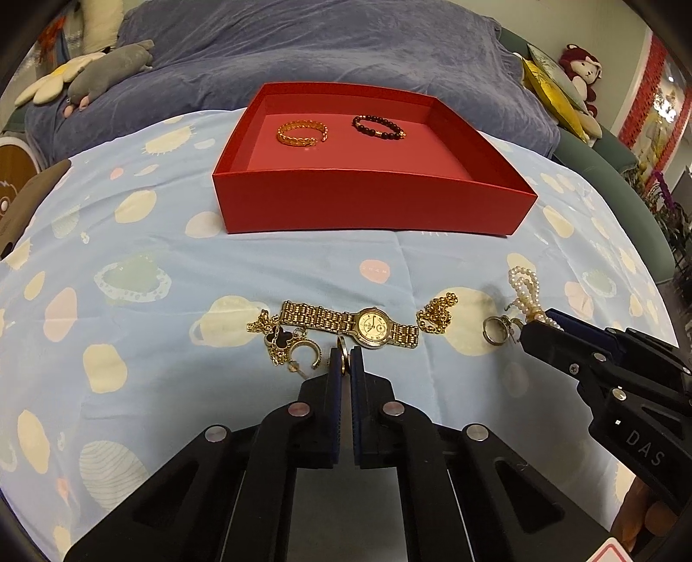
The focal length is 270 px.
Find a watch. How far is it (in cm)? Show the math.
Position in the image: (368, 327)
Edges: (283, 303), (417, 340)
Apparent size = sqrt((417 - 283)**2 + (340 - 303)**2) = 139 px
Real size ~ 7.7 cm
Depth = focal length * real size / apparent size = 270 * 7.7 / 139 = 15.0 cm
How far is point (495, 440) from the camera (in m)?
0.060
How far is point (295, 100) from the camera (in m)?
0.282
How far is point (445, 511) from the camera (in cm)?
4.0
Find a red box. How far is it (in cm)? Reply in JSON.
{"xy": [440, 178], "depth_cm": 15.2}
